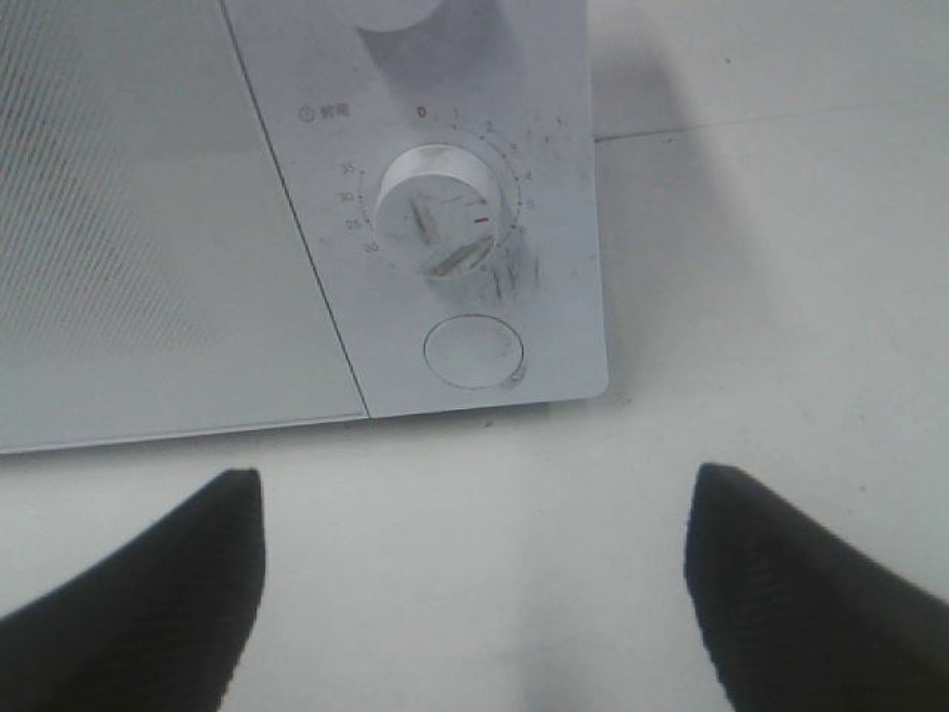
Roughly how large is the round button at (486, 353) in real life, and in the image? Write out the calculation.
True size ≈ 3.5 cm
Edges: (426, 353), (524, 353)
Apparent size = 524 - 426 = 98 px
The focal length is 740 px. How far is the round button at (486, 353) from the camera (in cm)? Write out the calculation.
Distance from the camera = focal length × true size / apparent size = 740 × 3.5 / 98 = 26.4 cm
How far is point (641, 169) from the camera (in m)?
0.442
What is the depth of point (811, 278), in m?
0.339
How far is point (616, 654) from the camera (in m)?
0.219
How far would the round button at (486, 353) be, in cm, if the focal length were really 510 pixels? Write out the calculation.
Distance from the camera = focal length × true size / apparent size = 510 × 3.5 / 98 = 18.2 cm
